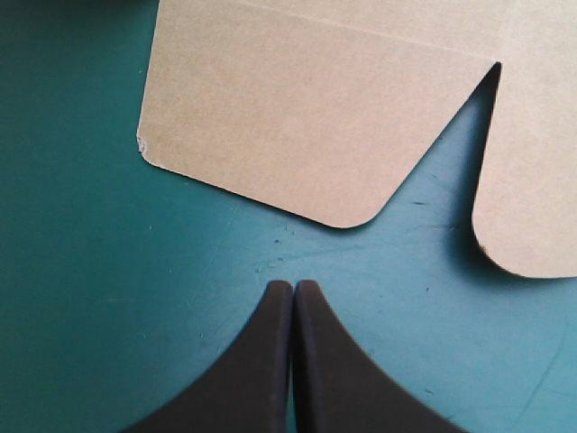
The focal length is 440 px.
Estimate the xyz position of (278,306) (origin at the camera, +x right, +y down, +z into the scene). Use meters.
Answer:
(-0.002, 0.025, 0.101)

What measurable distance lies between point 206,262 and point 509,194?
13.1cm

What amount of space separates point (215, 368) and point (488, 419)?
0.463ft

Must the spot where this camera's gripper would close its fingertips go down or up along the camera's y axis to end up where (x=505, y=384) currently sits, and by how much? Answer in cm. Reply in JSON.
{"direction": "down", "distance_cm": 4.1}

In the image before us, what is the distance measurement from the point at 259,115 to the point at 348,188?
5.5 centimetres

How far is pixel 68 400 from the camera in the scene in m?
0.182

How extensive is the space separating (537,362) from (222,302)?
12.9 cm

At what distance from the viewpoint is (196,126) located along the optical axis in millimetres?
215

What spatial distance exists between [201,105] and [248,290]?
0.092 m

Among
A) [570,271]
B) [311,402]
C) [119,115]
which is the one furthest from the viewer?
[119,115]

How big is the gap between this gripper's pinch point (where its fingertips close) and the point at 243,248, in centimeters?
7.9

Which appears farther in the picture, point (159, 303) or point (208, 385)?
point (159, 303)

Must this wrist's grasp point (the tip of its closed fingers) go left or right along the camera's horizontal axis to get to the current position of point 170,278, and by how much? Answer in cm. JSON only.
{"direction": "left", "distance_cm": 5.2}

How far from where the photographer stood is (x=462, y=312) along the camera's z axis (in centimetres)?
18.4

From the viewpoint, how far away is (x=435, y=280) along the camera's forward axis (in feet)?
0.620

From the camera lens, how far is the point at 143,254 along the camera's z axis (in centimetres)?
20.0

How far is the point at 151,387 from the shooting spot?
0.597 ft

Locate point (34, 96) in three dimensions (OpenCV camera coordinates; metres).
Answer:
(-0.129, -0.050, 0.229)

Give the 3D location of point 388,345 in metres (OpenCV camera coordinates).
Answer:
(0.041, 0.061, 0.182)

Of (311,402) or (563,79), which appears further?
(563,79)

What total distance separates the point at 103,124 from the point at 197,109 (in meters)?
0.048

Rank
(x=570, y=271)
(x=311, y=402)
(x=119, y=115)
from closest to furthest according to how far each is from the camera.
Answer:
(x=311, y=402) → (x=570, y=271) → (x=119, y=115)

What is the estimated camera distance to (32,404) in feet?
0.596

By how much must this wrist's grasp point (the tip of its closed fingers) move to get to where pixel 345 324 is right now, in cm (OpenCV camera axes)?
(2.3, 2.1, 6.3)

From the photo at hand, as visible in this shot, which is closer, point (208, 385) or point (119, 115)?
point (208, 385)

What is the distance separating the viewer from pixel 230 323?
188mm

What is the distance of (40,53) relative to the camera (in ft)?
0.780
